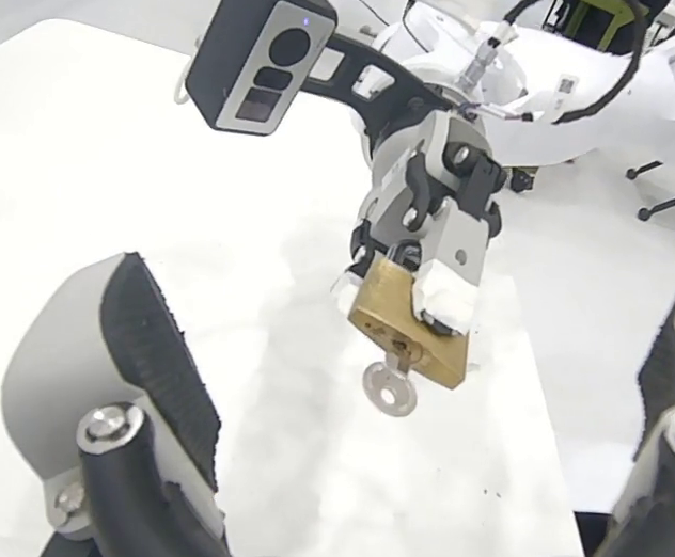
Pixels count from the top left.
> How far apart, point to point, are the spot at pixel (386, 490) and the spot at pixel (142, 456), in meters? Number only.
0.276
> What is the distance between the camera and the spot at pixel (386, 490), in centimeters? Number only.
32.9
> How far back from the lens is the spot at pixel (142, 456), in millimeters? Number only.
83
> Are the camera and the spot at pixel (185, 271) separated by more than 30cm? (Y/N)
Y
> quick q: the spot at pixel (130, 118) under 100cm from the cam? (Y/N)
Y
